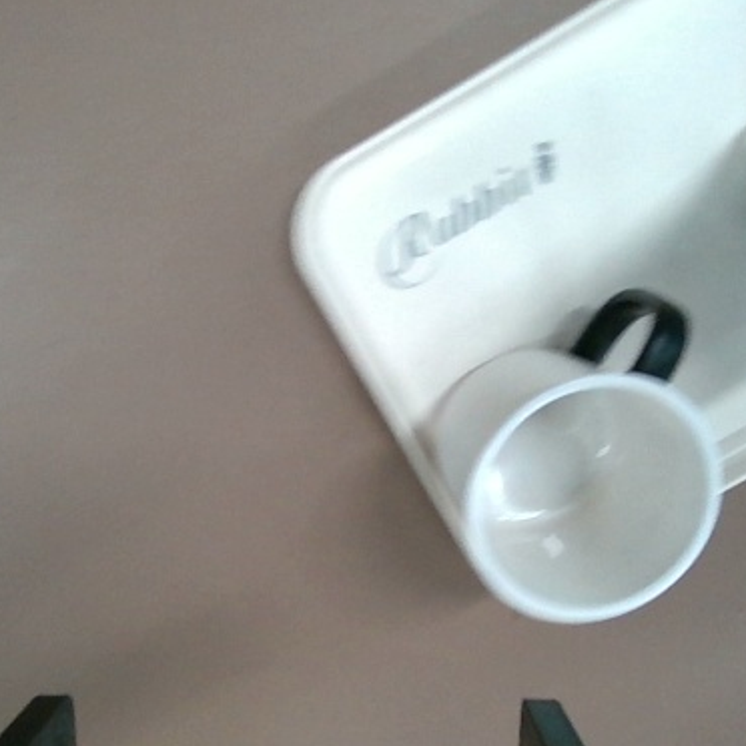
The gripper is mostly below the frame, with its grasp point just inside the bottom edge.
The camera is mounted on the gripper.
[request] Where is the cup located at x=582, y=472 left-right relative to the gripper fingers, and how far? A rough figure will do.
[reply] Right 0.12 metres.
[request] You're looking through the wrist camera. How would you move to aim straight at the tray located at x=576, y=175? A rough figure will do.
[reply] Right 0.11 metres / up 0.16 metres.
[request] Estimate depth: the tray located at x=576, y=175. A rough figure will do.
[reply] 0.33 metres.
